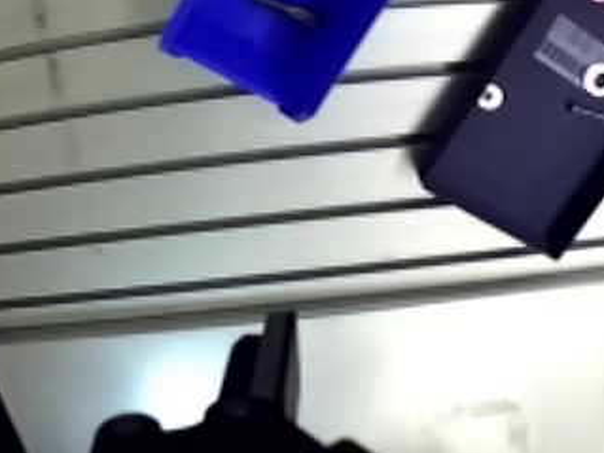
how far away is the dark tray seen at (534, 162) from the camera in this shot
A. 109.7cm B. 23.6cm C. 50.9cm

C. 50.9cm

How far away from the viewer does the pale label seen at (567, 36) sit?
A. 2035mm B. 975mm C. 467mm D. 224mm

C. 467mm

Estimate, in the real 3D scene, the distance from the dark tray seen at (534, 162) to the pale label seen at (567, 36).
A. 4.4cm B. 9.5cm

B. 9.5cm

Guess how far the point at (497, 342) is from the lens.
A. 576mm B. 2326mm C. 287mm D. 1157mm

A. 576mm

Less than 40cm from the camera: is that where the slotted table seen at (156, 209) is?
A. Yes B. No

B. No

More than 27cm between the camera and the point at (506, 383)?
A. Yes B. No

A. Yes

